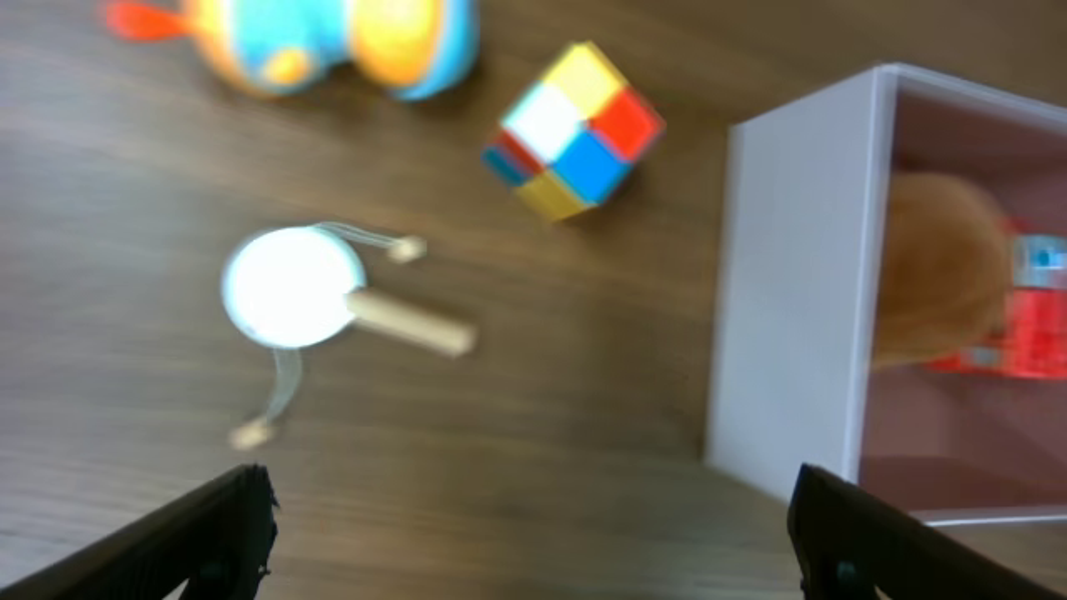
Input: Roughly where is the wooden handle relative to the camera, in millimeters? Use x right, y down, z forward for the axes and give x, y, z.
Output: -65, 6, 235
Input: Express the location of the brown plush relative to the camera as a 3D vector in millimeters, with the axes being x right, y down, z forward.
Output: 190, -29, 248
